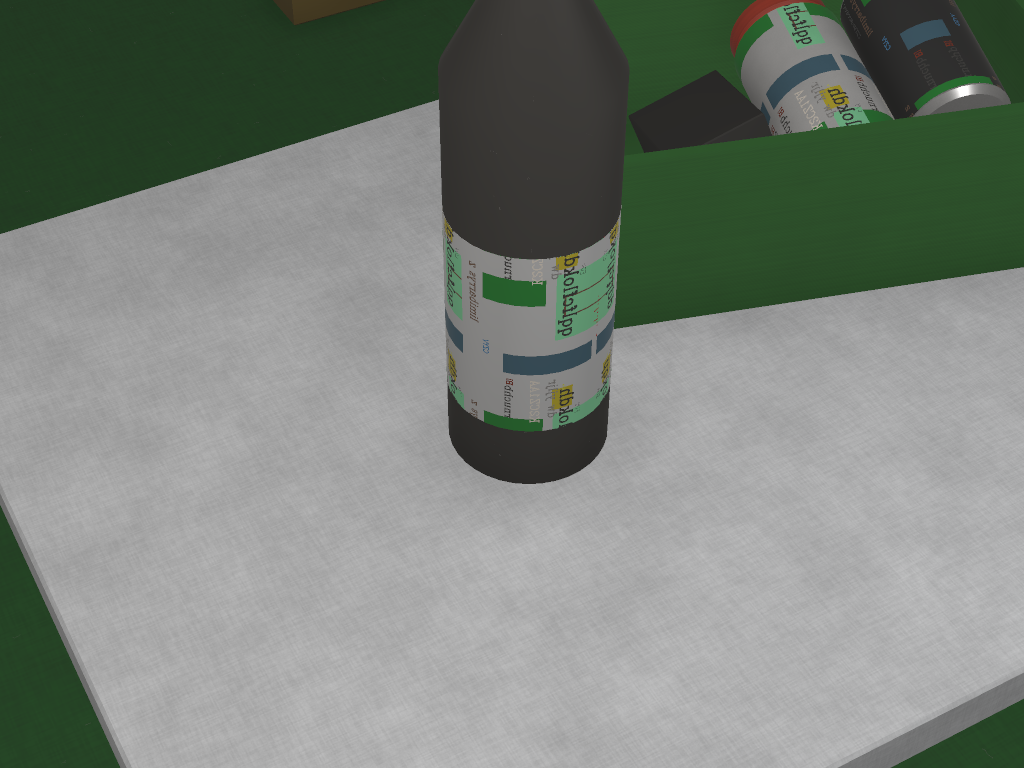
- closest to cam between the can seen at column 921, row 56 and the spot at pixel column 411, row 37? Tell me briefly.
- Looks like the can seen at column 921, row 56.
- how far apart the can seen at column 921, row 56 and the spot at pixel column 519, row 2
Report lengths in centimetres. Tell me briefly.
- Somewhere around 35.5 centimeters.
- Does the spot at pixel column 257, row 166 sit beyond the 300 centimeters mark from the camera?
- no
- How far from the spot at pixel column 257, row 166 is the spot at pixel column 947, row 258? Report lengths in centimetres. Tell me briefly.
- About 44.3 centimeters.
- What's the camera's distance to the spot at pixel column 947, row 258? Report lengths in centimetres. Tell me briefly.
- 102.4 centimeters or so.
